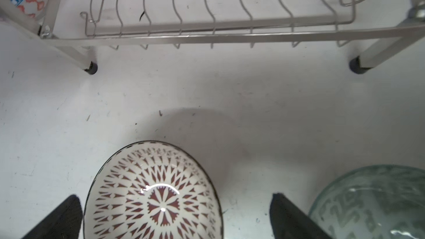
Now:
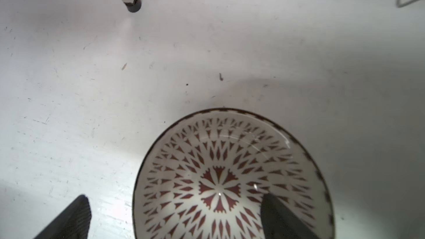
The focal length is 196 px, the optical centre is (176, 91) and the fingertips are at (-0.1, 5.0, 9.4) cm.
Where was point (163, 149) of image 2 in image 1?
[106, 180]
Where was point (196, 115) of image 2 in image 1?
[123, 150]
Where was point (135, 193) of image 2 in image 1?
[84, 217]
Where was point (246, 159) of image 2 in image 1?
[179, 176]
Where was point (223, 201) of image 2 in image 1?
[167, 216]
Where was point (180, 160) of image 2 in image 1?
[128, 187]
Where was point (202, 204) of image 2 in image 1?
[151, 221]
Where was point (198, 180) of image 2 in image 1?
[147, 201]
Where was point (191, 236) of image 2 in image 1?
out of view
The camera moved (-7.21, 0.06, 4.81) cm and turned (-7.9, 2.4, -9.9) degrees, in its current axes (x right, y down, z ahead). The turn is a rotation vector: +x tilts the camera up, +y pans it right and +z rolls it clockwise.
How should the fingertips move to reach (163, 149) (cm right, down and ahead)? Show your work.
In image 1: (106, 180)
Lens distortion: small
Corrected for the turn = (106, 180) rotated by (7.9, -2.4, 9.9) degrees = (88, 137)
Shift in x = 88 - 163 = -75 px
Pixels from centre = 88 - 176 = -88 px
Depth = (focal length * move right - pixels from centre * move ahead) / shift = (196 * (-7.21) - (-88) * 4.81) / (-75) = (-1413.16 - (-423.28)) / (-75) = -989.88 / (-75) = 13.2 cm
Right of the camera: about -0.9 cm
Down from the camera: about 3.6 cm
From the fingertips = (right, down, depth) - fingertips = (-0.9, 3.6, 13.2) - (-0.1, 5.0, 9.4) = (-0.8, -1.4, 3.8) cm
Between the fingers? no
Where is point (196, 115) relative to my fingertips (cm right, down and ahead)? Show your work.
In image 1: (123, 150)
Lens distortion: small
Corrected for the turn = (123, 150) rotated by (7.9, -2.4, 9.9) degrees = (109, 112)
Shift in x = 109 - 196 = -87 px
Pixels from centre = 109 - 176 = -67 px
Depth = (focal length * move right - pixels from centre * move ahead) / shift = (196 * (-7.21) - (-67) * 4.81) / (-87) = (-1413.16 - (-322.27)) / (-87) = -1090.89 / (-87) = 12.5 cm
Right of the camera = (x - centre x) * depth / focal length = (196 - 176) * 12.5 / 196 = 1.3 cm
Down from the camera = (y - centre y) * depth / focal length = (115 - 91) * 12.5 / 196 = 1.5 cm
From the fingertips = (right, down, depth) - fingertips = (1.3, 1.5, 12.5) - (-0.1, 5.0, 9.4) = (1.4, -3.5, 3.1) cm
Between the fingers? no
